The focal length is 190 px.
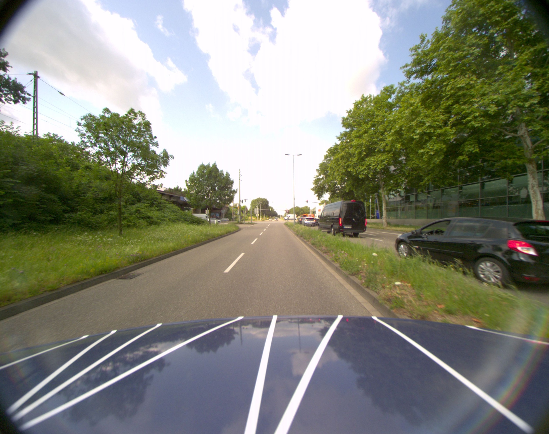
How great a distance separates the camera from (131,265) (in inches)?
249

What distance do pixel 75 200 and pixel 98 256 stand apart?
319 inches

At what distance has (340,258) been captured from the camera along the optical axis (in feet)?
21.0

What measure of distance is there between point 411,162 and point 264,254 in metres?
20.5

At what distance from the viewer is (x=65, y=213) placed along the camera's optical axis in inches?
469

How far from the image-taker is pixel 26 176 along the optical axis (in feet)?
31.8

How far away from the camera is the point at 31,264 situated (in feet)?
18.7

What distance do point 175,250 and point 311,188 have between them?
116 feet

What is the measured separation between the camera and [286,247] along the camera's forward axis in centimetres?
1136

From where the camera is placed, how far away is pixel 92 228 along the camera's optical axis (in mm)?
11766

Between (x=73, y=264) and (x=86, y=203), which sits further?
(x=86, y=203)

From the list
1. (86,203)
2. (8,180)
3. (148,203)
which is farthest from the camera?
(148,203)

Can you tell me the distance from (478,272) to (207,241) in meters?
12.6

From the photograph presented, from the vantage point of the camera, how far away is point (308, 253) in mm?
9037

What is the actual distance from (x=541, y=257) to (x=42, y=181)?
18915mm

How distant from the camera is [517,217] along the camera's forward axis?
30370mm

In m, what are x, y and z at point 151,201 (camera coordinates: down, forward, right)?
(-2.02, 22.28, -14.29)

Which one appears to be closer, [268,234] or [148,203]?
[268,234]

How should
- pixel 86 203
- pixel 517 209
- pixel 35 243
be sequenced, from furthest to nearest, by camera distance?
pixel 517 209 > pixel 86 203 > pixel 35 243

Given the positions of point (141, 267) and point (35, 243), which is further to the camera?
point (35, 243)

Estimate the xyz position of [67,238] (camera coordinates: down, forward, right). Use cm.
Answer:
(85, 847, -915)

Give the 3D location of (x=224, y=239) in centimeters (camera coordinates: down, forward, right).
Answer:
(163, 1529, -405)

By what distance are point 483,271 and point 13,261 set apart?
12671 millimetres
